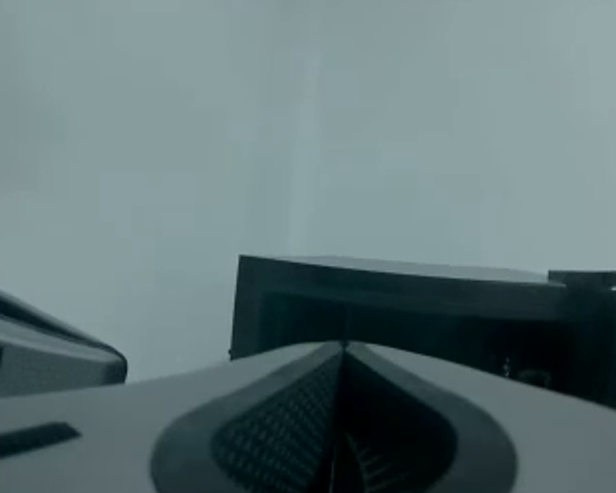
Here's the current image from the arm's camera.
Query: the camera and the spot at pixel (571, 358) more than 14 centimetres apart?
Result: Yep
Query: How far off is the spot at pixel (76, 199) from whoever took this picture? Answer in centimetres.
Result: It's roughly 46 centimetres from the lens.
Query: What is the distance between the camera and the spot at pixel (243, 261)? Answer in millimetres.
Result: That's 340 millimetres.
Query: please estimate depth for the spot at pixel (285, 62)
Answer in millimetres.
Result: Its depth is about 820 millimetres.
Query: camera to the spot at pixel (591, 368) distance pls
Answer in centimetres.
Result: That's 18 centimetres.
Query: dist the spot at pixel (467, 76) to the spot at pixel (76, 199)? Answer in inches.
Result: About 37 inches, straight-line.
